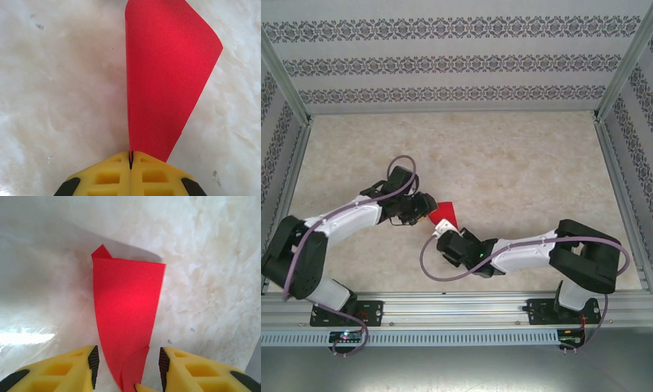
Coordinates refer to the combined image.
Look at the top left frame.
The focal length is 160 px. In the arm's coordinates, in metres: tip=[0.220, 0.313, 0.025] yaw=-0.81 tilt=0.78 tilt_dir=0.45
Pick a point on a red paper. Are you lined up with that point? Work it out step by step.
Red paper: pixel (163, 81)
Going straight down, the gripper lands at: (123, 158)
Error right in the picture ≈ 0.033 m
Error up in the picture ≈ 0.060 m
Picture right, in the arm's axes = (cos(yaw), sin(yaw)) = (cos(-0.81), sin(-0.81)) = (0.689, -0.724)
Picture up, in the arm's axes = (-sin(yaw), cos(yaw)) = (0.724, 0.689)
Move = error right * picture right + error up * picture up = 0.033 * (0.689, -0.724) + 0.060 * (0.724, 0.689) = (0.066, 0.017) m
New position = tip + move = (0.220, 0.313) + (0.066, 0.017) = (0.286, 0.330) m
Distance to move = sqrt(0.066^2 + 0.017^2) = 0.068 m
Lined up (within 0.02 m)? 0.068 >= 0.02, so no
